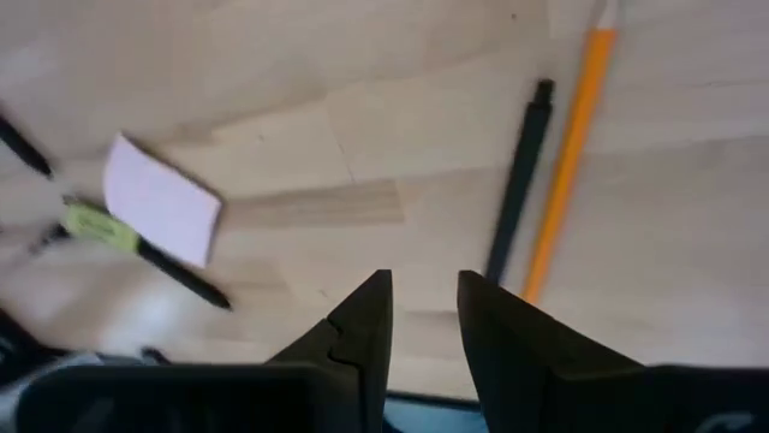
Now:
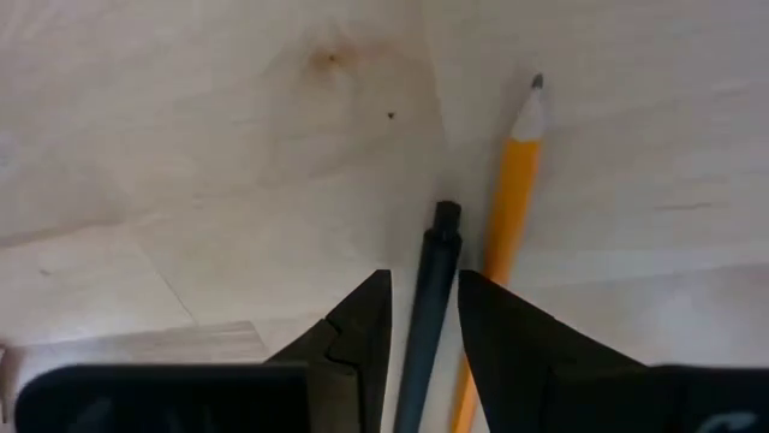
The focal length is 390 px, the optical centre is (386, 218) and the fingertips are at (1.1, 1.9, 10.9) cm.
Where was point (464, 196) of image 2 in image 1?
[559, 74]
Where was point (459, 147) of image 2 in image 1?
[558, 38]
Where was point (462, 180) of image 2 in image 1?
[558, 62]
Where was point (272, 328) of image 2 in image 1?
[407, 188]
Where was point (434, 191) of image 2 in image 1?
[536, 72]
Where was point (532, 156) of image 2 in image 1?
[612, 42]
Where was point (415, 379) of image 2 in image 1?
[503, 231]
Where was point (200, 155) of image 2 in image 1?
[378, 48]
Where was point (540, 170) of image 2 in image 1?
[615, 53]
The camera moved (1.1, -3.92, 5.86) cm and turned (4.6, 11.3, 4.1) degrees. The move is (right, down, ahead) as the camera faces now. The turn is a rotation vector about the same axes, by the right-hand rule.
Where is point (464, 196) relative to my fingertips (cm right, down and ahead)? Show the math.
In image 1: (559, 74)
Lens distortion: small
Without the rotation = (559, 74) rotated by (-4.6, -11.3, -4.1) degrees = (462, 108)
Disparity in y = 108 - 196 = -88 px
Pixels from centre = 108 - 218 = -110 px
Depth = (focal length * move down - pixels from centre * move ahead) / disparity = (390 * (-3.92) - (-110) * 5.86) / (-88) = (-1528.8 - (-644.6)) / (-88) = -884.2 / (-88) = 10.0 cm
Right of the camera = (x - centre x) * depth / focal length = (464 - 386) * 10.0 / 390 = 2.0 cm
Down from the camera = (y - centre y) * depth / focal length = (196 - 218) * 10.0 / 390 = -0.6 cm
From the fingertips = (right, down, depth) - fingertips = (2.0, -0.6, 10.0) - (1.1, 1.9, 10.9) = (0.9, -2.5, -0.9) cm
Between the fingers? no
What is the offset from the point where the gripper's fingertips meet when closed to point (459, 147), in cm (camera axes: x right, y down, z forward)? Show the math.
In image 1: (558, 38)
Lens distortion: small
Without the rotation = (558, 38) rotated by (-4.6, -11.3, -4.1) degrees = (458, 76)
Disparity in y = 76 - 147 = -71 px
Pixels from centre = 76 - 218 = -142 px
Depth = (focal length * move down - pixels from centre * move ahead) / disparity = (390 * (-3.92) - (-142) * 5.86) / (-71) = (-1528.8 - (-832.12)) / (-71) = -696.68 / (-71) = 9.8 cm
Right of the camera = (x - centre x) * depth / focal length = (459 - 386) * 9.8 / 390 = 1.8 cm
Down from the camera = (y - centre y) * depth / focal length = (147 - 218) * 9.8 / 390 = -1.8 cm
From the fingertips = (right, down, depth) - fingertips = (1.8, -1.8, 9.8) - (1.1, 1.9, 10.9) = (0.7, -3.7, -1.1) cm
Between the fingers? no
